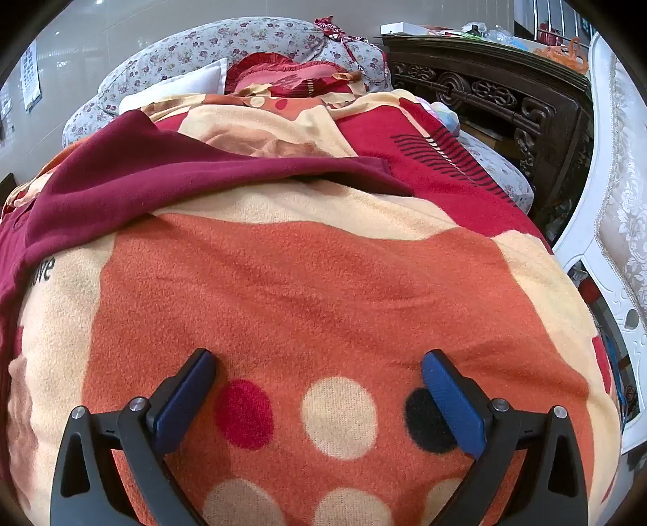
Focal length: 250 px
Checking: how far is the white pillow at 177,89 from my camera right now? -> 48.8 cm from the camera.
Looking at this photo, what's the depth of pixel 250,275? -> 11.7 cm.
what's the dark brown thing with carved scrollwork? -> a carved wooden cabinet
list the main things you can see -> There's a patterned blanket, a maroon cloth, a white pillow, a floral headboard, a dark carved wooden cabinet, a white-framed chair and two gripper fingers.
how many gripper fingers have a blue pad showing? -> Two gripper fingers have a blue pad.
